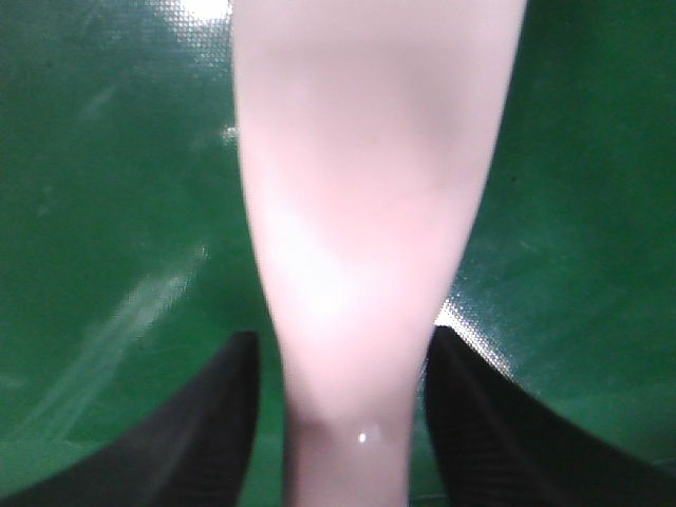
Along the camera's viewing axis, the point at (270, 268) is 98mm out.
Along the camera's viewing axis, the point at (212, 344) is 106mm out.
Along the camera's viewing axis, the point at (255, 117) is 88mm out.
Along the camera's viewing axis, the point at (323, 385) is 102mm out.
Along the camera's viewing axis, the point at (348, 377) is 101mm out.
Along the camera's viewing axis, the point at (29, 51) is 127mm out.
